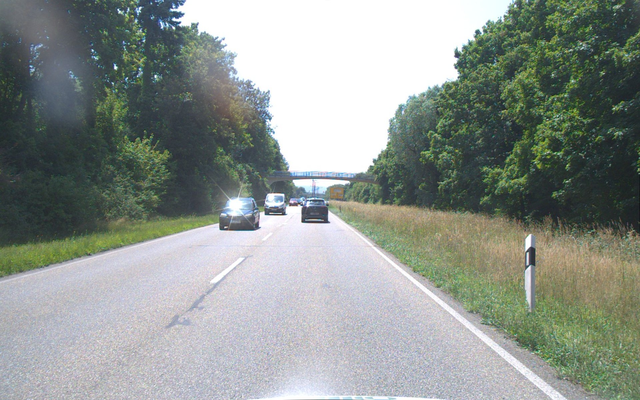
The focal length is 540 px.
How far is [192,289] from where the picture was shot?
9.08 m

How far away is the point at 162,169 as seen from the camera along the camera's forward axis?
39509 millimetres

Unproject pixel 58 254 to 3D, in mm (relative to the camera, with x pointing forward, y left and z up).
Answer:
(12447, 6180, -1265)

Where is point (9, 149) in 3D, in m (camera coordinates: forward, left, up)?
(21.26, 12.46, 1.76)

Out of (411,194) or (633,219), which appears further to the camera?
(411,194)

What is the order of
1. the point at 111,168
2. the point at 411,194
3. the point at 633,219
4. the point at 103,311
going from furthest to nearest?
1. the point at 411,194
2. the point at 633,219
3. the point at 111,168
4. the point at 103,311

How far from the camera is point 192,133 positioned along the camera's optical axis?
142 feet

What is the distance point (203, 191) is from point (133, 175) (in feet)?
57.5

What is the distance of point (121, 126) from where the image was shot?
4093 cm

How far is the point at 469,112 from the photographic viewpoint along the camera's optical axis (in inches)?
1761

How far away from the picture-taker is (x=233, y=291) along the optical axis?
895 centimetres

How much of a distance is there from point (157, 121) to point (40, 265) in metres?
37.8

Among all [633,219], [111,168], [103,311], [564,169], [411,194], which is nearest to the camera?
[103,311]

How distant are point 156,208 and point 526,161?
22.5 metres

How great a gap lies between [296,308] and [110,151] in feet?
102

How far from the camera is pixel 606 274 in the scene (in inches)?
352

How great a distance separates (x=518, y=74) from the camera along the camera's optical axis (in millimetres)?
31851

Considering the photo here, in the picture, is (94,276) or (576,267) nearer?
(576,267)

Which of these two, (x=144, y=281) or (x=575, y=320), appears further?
(x=144, y=281)

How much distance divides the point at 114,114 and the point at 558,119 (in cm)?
2818

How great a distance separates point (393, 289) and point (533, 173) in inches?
993

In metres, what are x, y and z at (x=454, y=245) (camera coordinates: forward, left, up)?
(14.83, -3.55, -1.27)

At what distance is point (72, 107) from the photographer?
31172 mm
